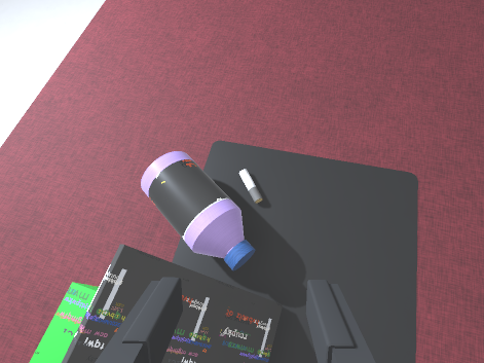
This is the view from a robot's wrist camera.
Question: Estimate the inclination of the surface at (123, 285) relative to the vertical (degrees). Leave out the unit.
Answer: 48

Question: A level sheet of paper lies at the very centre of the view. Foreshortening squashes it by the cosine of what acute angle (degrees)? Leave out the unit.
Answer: 26

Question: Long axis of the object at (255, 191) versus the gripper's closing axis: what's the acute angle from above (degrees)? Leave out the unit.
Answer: 63

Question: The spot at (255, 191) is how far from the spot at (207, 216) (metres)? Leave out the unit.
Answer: 0.084

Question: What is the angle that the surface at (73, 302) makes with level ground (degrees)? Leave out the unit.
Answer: 0

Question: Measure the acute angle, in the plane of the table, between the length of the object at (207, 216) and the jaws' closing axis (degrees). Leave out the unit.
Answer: 47

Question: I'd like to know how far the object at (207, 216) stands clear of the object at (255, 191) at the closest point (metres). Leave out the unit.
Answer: 0.028

